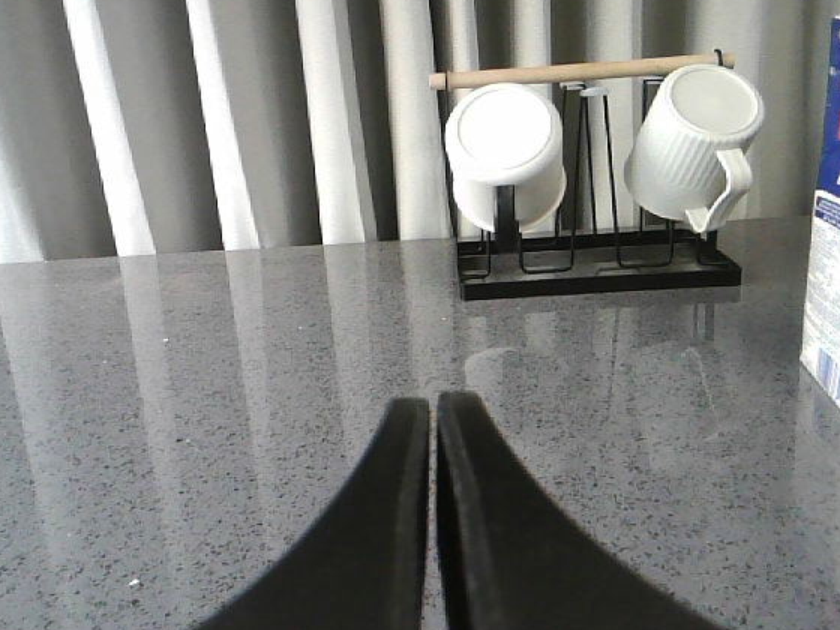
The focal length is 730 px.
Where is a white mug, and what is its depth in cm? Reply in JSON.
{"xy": [687, 173], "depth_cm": 54.9}
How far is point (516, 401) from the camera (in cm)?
43.4
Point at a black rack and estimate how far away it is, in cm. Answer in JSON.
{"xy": [657, 255], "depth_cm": 66.2}
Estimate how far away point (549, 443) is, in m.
0.388
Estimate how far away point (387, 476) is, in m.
0.086
